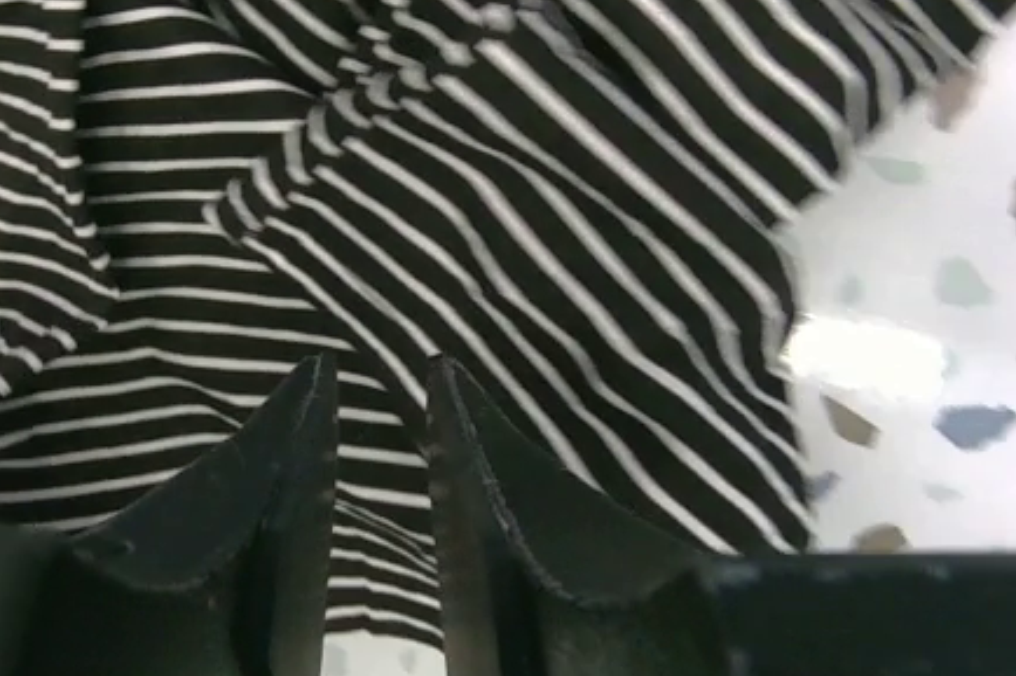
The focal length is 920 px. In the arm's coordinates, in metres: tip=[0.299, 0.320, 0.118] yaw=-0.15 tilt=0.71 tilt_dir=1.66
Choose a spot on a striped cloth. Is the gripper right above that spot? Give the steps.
Striped cloth: at (382, 31)
Spot straight below the gripper: (431, 304)
Error right in the image ≈ -0.014 m
Error up in the image ≈ 0.059 m
Image right, in the arm's axes = (cos(yaw), sin(yaw)) = (cos(-0.15), sin(-0.15)) = (0.989, -0.149)
Image up, in the arm's axes = (-sin(yaw), cos(yaw)) = (0.149, 0.989)
Move = error right × image right + error up × image up = -0.014 × (0.989, -0.149) + 0.059 × (0.149, 0.989) = (-0.005, 0.060) m
Target = tip + move = (0.299, 0.320) + (-0.005, 0.060) = (0.294, 0.380) m
Distance to move = √((-0.005)² + 0.060²) = 0.060 m
Lined up (within 0.02 m)? 0.060 ≥ 0.02, so no
